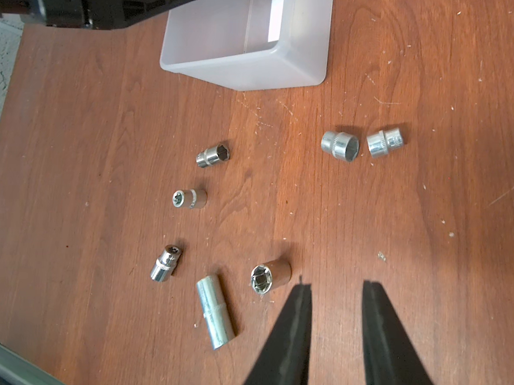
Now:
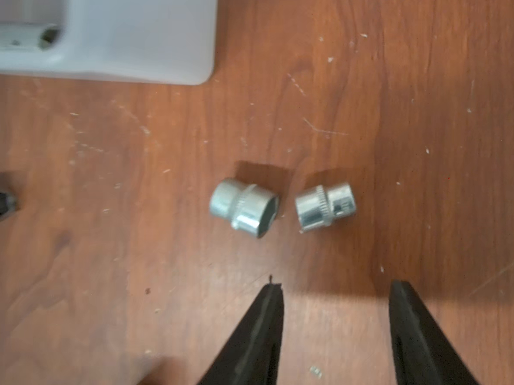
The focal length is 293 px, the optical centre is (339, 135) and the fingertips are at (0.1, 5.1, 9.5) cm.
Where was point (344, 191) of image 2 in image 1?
[395, 132]
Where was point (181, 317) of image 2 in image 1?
[302, 217]
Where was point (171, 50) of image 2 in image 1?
[307, 58]
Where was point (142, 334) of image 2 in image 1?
[282, 227]
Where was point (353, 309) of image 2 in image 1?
[405, 214]
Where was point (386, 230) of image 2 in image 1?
[427, 161]
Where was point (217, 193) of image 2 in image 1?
[324, 137]
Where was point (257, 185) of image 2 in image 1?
[345, 132]
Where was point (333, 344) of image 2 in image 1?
[392, 238]
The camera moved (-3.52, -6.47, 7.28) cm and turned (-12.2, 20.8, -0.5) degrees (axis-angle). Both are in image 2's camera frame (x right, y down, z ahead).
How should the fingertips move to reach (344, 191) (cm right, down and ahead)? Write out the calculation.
Match in image 1: (395, 132)
Lens distortion: small
Corrected for the turn = (395, 132) rotated by (12.2, -20.8, 0.5) degrees = (287, 68)
Shift in y = 68 - 191 = -123 px
Pixels from centre = 68 - 135 = -67 px
Depth = (focal length * move down - pixels from centre * move ahead) / shift = (293 * (-6.47) - (-67) * 7.28) / (-123) = (-1895.71 - (-487.76)) / (-123) = -1407.95 / (-123) = 11.4 cm
Right of the camera = (x - centre x) * depth / focal length = (344 - 339) * 11.4 / 293 = 0.2 cm
Down from the camera = (y - centre y) * depth / focal length = (191 - 135) * 11.4 / 293 = 2.2 cm
Offset = (right, down, depth) - fingertips = (0.2, 2.2, 11.4) - (0.1, 5.1, 9.5) = (0.1, -2.9, 1.9) cm
Between the fingers? no
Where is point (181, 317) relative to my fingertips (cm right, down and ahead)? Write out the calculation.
Match in image 1: (302, 217)
Lens distortion: small
Corrected for the turn = (302, 217) rotated by (12.2, -20.8, 0.5) degrees = (186, 157)
Shift in y = 157 - 317 = -160 px
Pixels from centre = 157 - 135 = 22 px
Depth = (focal length * move down - pixels from centre * move ahead) / shift = (293 * (-6.47) - 22 * 7.28) / (-160) = (-1895.71 - 160.16) / (-160) = -2055.87 / (-160) = 12.8 cm
Right of the camera ~ -6.8 cm
Down from the camera ~ 7.4 cm
Offset = (right, down, depth) - fingertips = (-6.8, 7.4, 12.8) - (0.1, 5.1, 9.5) = (-6.9, 2.3, 3.3) cm
Between the fingers? no
